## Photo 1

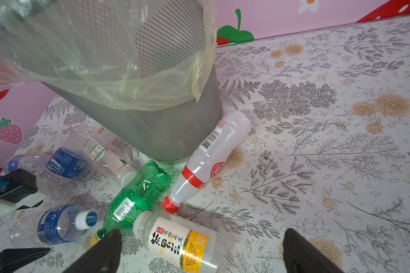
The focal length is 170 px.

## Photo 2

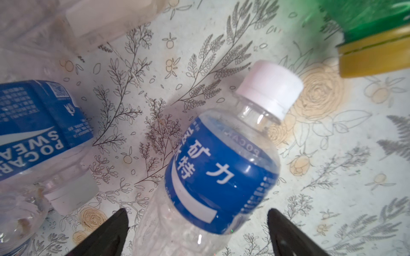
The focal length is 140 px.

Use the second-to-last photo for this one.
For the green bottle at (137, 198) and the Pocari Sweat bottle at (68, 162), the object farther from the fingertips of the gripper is the Pocari Sweat bottle.
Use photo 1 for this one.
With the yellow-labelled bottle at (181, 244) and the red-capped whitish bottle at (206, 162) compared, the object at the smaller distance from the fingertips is the yellow-labelled bottle.
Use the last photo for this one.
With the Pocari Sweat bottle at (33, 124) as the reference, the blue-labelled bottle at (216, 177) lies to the right in the picture.
